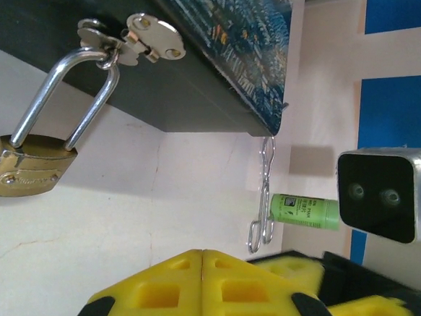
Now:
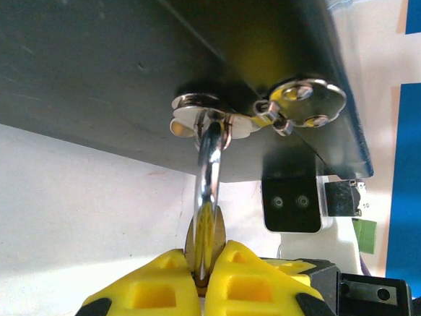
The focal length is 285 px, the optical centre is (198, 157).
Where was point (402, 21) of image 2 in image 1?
[361, 23]
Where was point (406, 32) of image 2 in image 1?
[366, 32]
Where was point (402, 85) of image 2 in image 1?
[363, 80]
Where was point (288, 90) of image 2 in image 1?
moved
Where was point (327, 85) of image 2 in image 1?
moved
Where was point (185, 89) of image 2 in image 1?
moved
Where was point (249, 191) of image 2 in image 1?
[222, 163]
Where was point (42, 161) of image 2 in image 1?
[27, 89]
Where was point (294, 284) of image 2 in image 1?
on the gripper
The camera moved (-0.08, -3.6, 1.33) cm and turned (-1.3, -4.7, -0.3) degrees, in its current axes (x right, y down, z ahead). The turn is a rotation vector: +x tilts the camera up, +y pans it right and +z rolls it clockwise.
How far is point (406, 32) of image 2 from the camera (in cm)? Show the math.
In image 1: (366, 32)
Lens distortion: small
Corrected for the turn = (366, 32) rotated by (1.3, 4.7, 0.3) degrees = (402, 18)
Disparity in y = 18 - 32 = -14 px
Pixels from centre = 18 - 157 = -139 px
Depth = (focal length * move down - pixels from centre * move ahead) / disparity = (285 * (-3.6) - (-139) * 1.33) / (-14) = (-1026 - (-184.87)) / (-14) = -841.13 / (-14) = 60.1 cm
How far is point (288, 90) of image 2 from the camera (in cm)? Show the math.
In image 1: it moved, so can't triangulate
Depth: about 5.6 cm
